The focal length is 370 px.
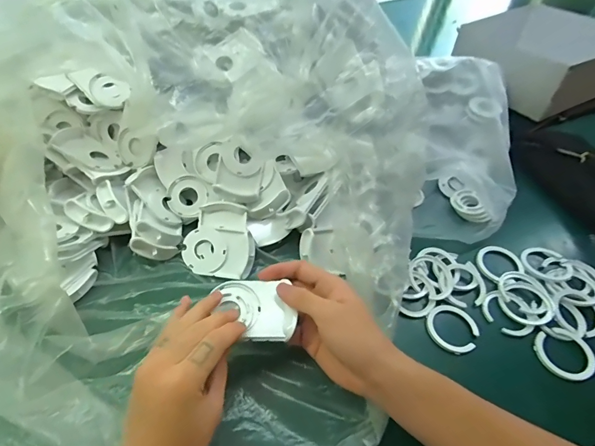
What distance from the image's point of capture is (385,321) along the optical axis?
1.294 feet

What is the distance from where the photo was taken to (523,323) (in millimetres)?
432

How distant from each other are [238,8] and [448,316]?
46.6 centimetres

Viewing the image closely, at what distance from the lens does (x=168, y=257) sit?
0.436 meters

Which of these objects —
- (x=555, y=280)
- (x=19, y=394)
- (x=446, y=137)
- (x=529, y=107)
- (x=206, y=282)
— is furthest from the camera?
(x=529, y=107)

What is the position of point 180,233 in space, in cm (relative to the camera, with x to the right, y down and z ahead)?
(-15.1, 1.2, 45.0)

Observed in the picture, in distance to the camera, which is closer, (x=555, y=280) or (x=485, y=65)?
(x=555, y=280)

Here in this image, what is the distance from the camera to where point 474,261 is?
478 mm

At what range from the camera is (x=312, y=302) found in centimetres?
32.9

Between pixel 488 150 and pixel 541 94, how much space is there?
17.4cm

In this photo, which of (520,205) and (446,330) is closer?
(446,330)

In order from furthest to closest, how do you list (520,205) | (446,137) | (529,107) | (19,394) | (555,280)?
(529,107) → (446,137) → (520,205) → (555,280) → (19,394)

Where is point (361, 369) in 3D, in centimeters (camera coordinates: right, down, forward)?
(4.9, 11.8, 31.0)

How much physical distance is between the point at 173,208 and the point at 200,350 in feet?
0.745

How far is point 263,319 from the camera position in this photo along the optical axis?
342 millimetres

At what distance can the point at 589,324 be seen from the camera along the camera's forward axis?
1.437ft

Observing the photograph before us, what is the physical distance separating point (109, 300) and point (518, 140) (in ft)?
1.965

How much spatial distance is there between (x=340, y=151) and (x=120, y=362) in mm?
325

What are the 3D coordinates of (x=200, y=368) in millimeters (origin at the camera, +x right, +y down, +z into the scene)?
(-72, 104, 261)

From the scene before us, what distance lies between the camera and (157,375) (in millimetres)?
255

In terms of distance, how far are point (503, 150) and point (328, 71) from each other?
269 millimetres

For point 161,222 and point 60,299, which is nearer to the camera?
point 60,299

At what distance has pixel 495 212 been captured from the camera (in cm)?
48.5
